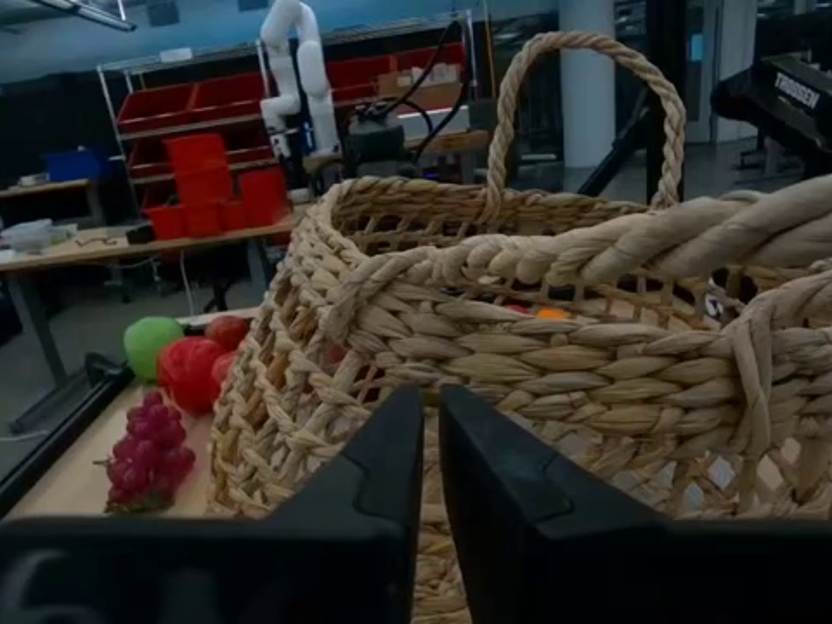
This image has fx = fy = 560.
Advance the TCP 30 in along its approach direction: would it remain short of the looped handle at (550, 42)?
No.

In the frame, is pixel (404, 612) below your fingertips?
Yes.

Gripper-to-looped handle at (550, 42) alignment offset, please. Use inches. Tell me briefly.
I'd say 3.8 in right and 3.9 in up.

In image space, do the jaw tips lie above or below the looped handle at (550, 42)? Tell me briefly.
The jaw tips appear below the looped handle at (550, 42) in the shot.

